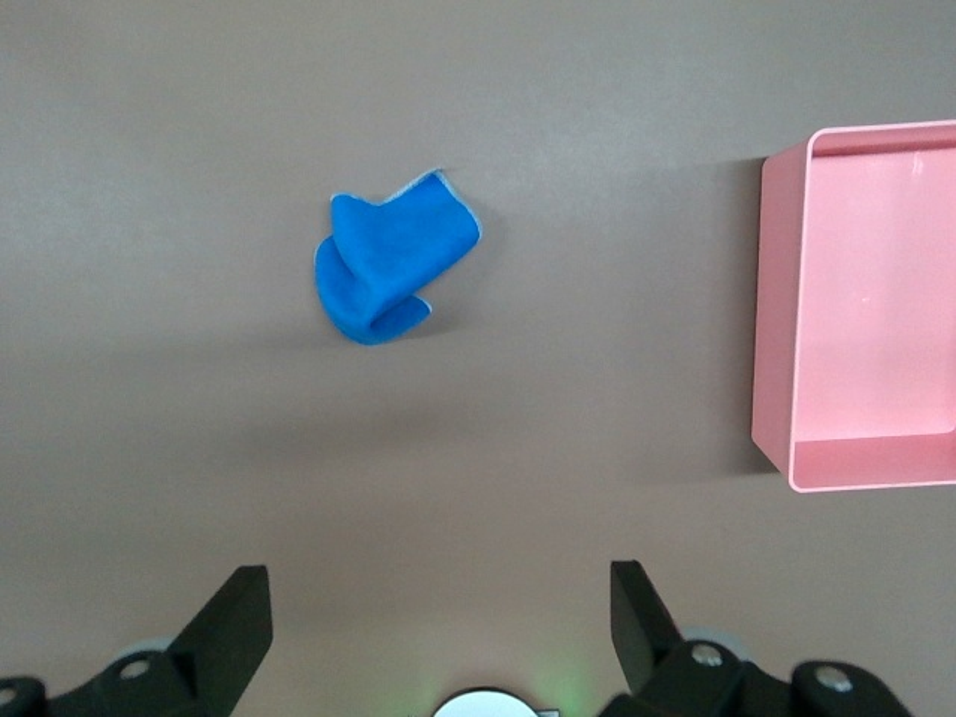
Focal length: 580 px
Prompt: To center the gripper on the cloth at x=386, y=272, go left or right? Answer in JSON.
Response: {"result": "left"}

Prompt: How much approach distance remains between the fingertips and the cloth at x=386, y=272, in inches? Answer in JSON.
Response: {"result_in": 14.6}

